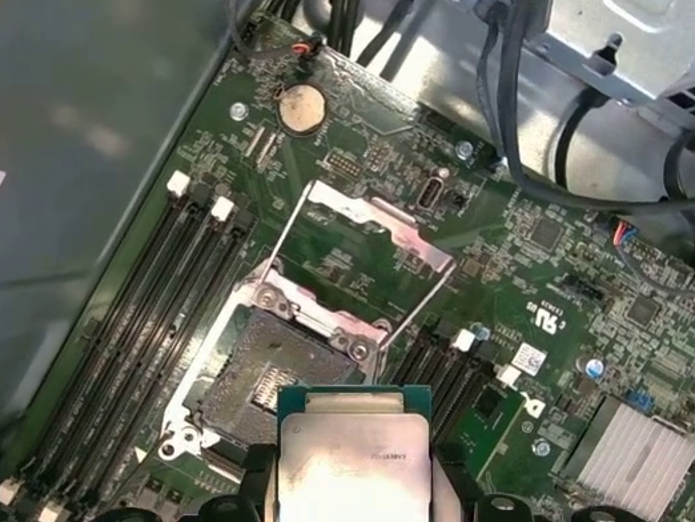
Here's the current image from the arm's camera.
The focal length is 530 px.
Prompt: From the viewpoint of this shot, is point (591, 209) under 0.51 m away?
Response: Yes

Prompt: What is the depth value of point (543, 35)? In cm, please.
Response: 15.8 cm

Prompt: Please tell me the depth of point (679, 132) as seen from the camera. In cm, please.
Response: 26.2 cm

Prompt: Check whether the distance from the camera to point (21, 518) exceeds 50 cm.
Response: No

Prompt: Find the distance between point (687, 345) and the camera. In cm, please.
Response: 25.1 cm

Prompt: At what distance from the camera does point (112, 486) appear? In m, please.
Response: 0.232 m

